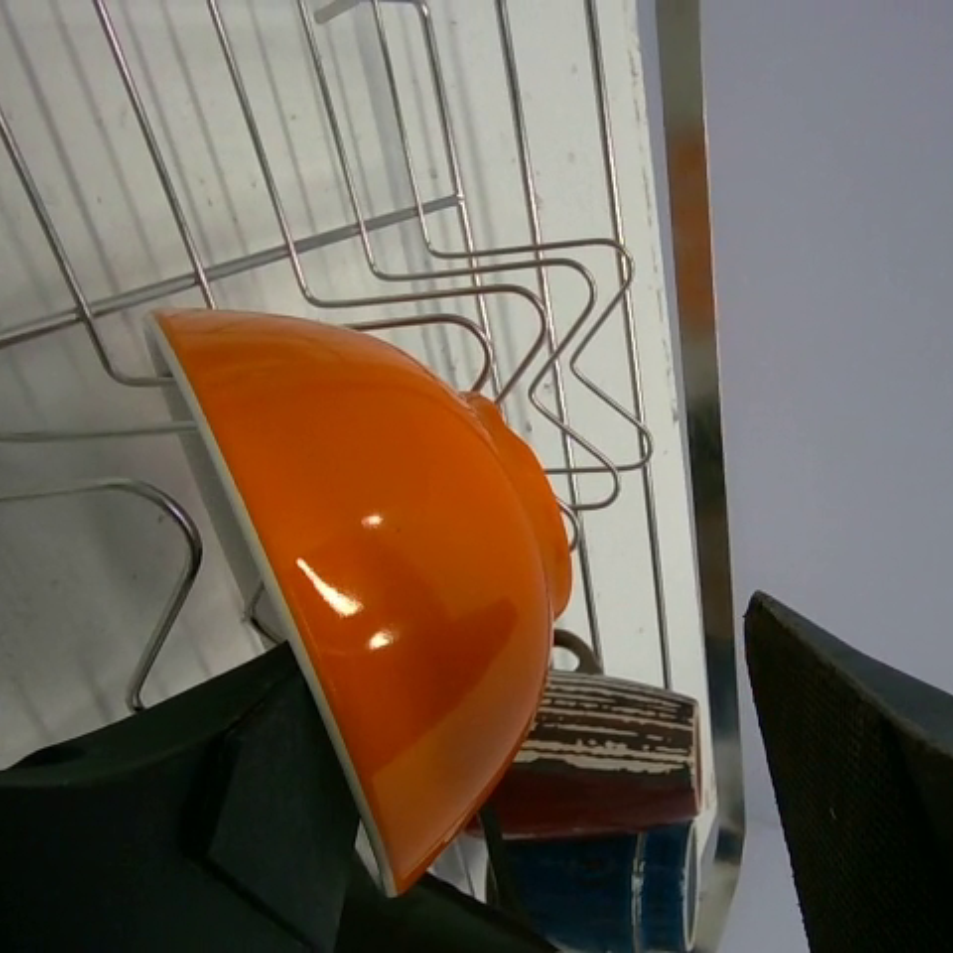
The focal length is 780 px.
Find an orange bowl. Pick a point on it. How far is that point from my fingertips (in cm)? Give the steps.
Where the fingertips would meet: pixel (560, 582), depth ≈ 14.9 cm
Orange bowl: pixel (394, 576), depth ≈ 12.6 cm
Ahead = object depth - fingertip depth = 12.6 - 14.9 = -2.3 cm
Right of the fingertips ≈ -2.7 cm
Down from the fingertips ≈ -0.4 cm
Distance = sqrt(ahead^2 + right^2 + down^2) = sqrt((-2.3)^2 + (-2.7)^2 + (-0.4)^2) = 3.6 cm
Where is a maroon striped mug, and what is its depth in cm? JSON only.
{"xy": [612, 745], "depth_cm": 27.8}
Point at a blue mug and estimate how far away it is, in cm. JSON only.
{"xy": [612, 884], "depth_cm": 30.4}
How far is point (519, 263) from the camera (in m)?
0.35
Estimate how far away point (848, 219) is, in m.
0.50
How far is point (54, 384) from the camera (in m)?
0.18
